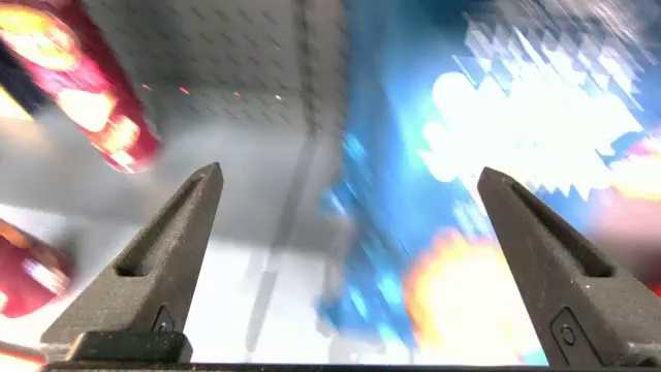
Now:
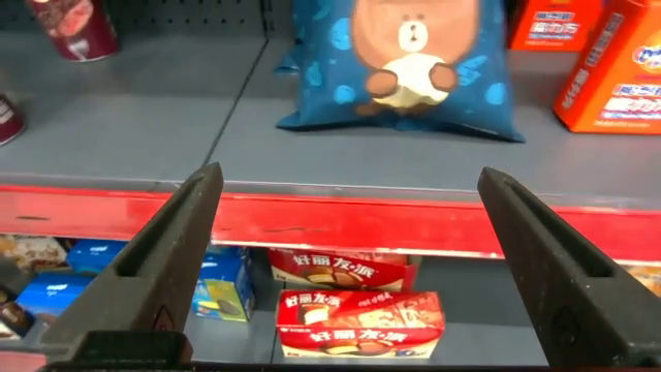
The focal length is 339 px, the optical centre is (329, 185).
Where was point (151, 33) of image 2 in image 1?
[193, 123]
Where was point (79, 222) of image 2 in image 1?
out of view
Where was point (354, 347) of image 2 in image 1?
out of view
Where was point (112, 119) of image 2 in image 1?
hidden
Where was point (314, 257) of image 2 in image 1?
hidden
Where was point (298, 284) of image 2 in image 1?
hidden
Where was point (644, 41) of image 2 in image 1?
out of view
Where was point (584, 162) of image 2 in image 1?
out of view
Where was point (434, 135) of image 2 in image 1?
hidden
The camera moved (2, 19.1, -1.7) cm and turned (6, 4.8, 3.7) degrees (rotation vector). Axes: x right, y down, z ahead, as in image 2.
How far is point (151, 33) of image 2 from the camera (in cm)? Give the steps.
In image 1: (193, 123)
Lens distortion: small
Corrected for the turn = (193, 123) rotated by (-6, -4.8, -3.7) degrees = (158, 167)
Disparity in y = 167 - 33 = 134 px
Pixels from centre = 167 - 185 = -18 px
Depth = (focal length * move down - pixels from centre * move ahead) / disparity = (339 * 19.1 - (-18) * (-1.7)) / 134 = (6474.9 - 30.6) / 134 = 6444.3 / 134 = 48.1 cm
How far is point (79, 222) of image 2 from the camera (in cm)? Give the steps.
In image 1: out of view, so can't triangulate
Estimated depth ~ 26.0 cm
